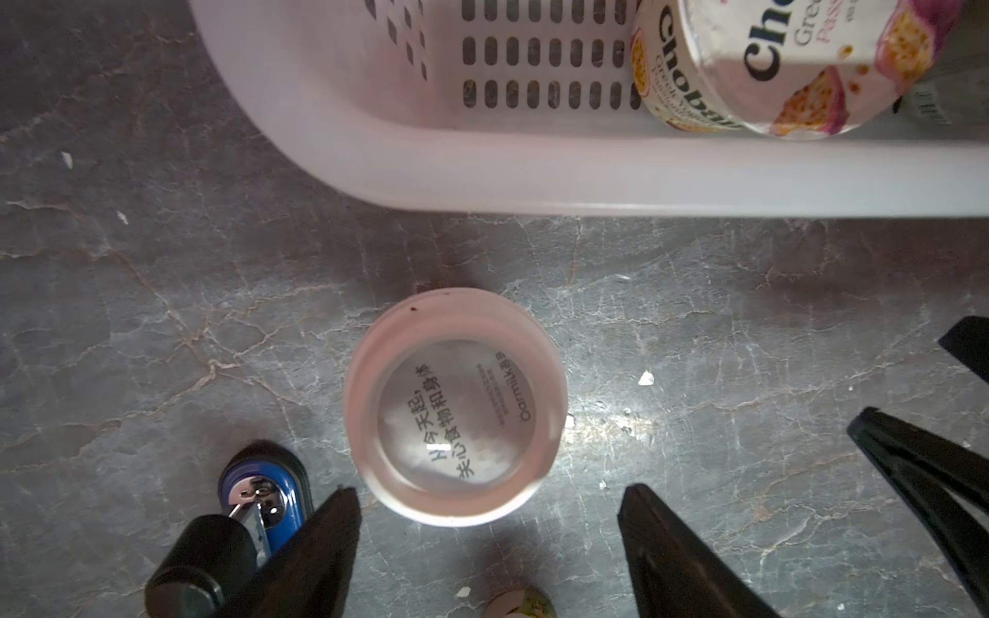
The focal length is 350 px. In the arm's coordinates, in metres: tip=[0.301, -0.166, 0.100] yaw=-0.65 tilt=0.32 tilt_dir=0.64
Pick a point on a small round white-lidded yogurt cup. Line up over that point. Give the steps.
Small round white-lidded yogurt cup: at (455, 407)
Where the gripper would land: (486, 465)
Offset right in the picture ≈ -0.010 m
Offset up in the picture ≈ 0.016 m
Picture right, in the arm's axes = (cos(yaw), sin(yaw)) = (cos(-0.65), sin(-0.65)) = (0.796, -0.605)
Picture up, in the arm's axes = (-sin(yaw), cos(yaw)) = (0.605, 0.796)
Move = offset right · picture right + offset up · picture up = -0.010 · (0.796, -0.605) + 0.016 · (0.605, 0.796) = (0.002, 0.019) m
Goal = tip + move = (0.301, -0.166) + (0.002, 0.019) = (0.303, -0.147) m
Length of the move = √(0.002² + 0.019²) = 0.019 m
Lined up already (within 0.02 m)? 0.019 < 0.02, so yes
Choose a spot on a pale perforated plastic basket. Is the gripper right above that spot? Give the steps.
Pale perforated plastic basket: at (534, 182)
Where the gripper would land: (486, 465)
Offset right in the picture ≈ 0.007 m
Offset up in the picture ≈ 0.077 m
Picture right, in the arm's axes = (cos(yaw), sin(yaw)) = (cos(-0.65), sin(-0.65)) = (0.796, -0.605)
Picture up, in the arm's axes = (-sin(yaw), cos(yaw)) = (0.605, 0.796)
Move = offset right · picture right + offset up · picture up = 0.007 · (0.796, -0.605) + 0.077 · (0.605, 0.796) = (0.052, 0.057) m
Goal = tip + move = (0.301, -0.166) + (0.052, 0.057) = (0.353, -0.109) m
Length of the move = √(0.052² + 0.057²) = 0.077 m
Lined up (within 0.02 m)? 0.077 ≥ 0.02, so no
